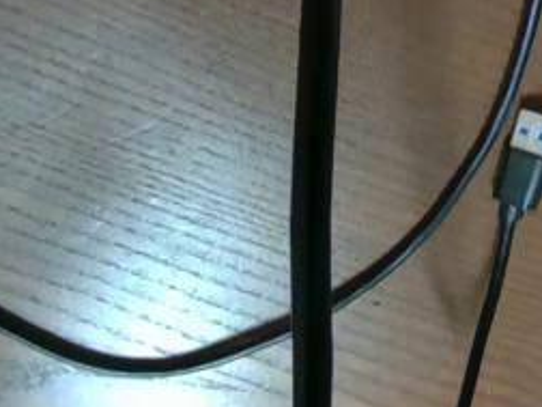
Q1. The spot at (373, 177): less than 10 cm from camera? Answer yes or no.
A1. no

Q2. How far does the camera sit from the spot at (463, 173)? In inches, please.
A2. 8.6 in

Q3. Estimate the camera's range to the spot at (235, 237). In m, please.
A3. 0.229 m

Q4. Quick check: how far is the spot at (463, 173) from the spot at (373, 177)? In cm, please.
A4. 2.9 cm

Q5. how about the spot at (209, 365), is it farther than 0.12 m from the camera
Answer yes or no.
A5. yes

